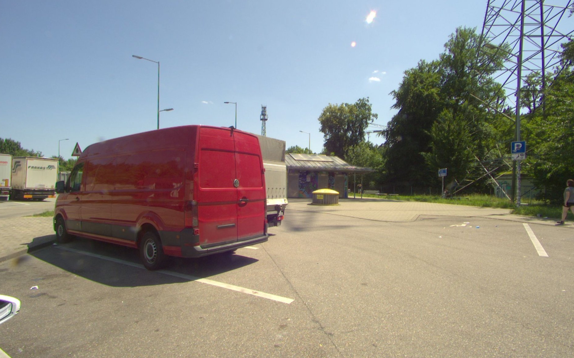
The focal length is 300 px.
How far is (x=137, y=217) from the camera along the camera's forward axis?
567cm

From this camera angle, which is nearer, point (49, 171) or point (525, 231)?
point (525, 231)

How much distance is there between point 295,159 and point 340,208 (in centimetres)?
1203

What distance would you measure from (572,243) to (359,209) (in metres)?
10.9

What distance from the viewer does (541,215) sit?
46.2 ft

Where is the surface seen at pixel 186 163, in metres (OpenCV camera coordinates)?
(-1.66, -0.24, 5.00)

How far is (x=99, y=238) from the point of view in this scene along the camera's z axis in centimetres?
669

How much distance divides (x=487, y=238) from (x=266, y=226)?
679cm

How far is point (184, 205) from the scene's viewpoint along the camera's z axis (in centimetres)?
493

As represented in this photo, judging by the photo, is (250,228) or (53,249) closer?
(250,228)

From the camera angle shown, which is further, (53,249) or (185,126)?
(53,249)

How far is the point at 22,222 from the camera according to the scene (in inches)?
436

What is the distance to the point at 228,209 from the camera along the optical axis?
5341mm

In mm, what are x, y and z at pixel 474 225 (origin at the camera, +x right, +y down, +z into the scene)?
(7324, 1743, 11726)

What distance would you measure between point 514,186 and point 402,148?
20739 millimetres

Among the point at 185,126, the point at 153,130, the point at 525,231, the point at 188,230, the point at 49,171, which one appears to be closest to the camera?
the point at 188,230

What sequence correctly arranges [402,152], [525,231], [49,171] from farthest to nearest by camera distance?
[402,152] → [49,171] → [525,231]

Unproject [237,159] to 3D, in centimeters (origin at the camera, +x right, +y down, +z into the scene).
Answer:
(-92, -34, 559)

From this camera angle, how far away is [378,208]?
19.4 m

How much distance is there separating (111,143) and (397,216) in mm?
12742

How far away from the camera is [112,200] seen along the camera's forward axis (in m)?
6.31

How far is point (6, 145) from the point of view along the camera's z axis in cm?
6641

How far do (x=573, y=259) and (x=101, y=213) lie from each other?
32.8ft
